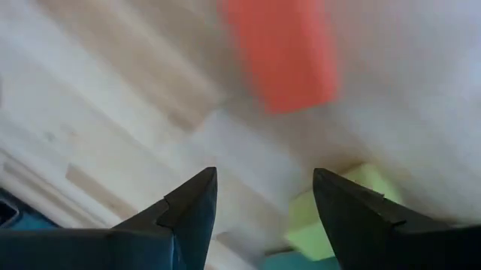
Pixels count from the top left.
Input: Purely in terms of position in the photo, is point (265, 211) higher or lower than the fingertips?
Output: lower
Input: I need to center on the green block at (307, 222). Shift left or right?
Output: right
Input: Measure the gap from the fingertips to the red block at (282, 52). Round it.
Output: 5 centimetres
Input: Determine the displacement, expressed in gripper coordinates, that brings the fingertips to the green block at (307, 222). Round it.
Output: 3 centimetres right / 4 centimetres down / 1 centimetre forward
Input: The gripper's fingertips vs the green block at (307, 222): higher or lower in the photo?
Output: higher
